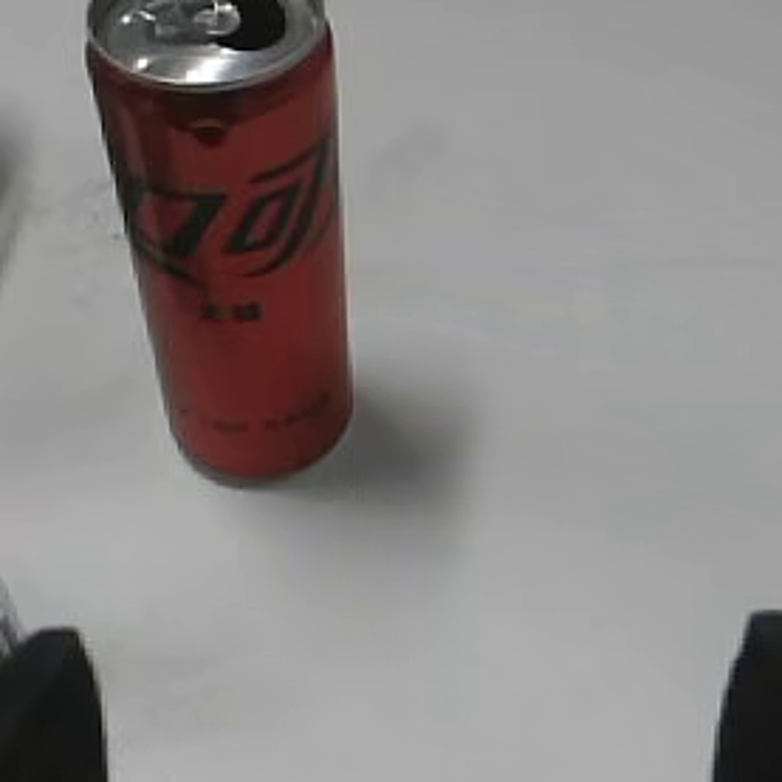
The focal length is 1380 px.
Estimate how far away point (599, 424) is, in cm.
41.0
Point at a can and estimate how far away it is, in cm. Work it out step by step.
Position in the image: (213, 46)
Opposite edges: (126, 218), (337, 204)
Apparent size = √((337 - 126)² + (218 - 204)²) = 211 px
Actual size ≈ 4.9 cm
Depth = focal length · actual size / apparent size = 1380 · 4.9 / 211 = 32.0 cm
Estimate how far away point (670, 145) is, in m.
0.49
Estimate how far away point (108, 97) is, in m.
0.30
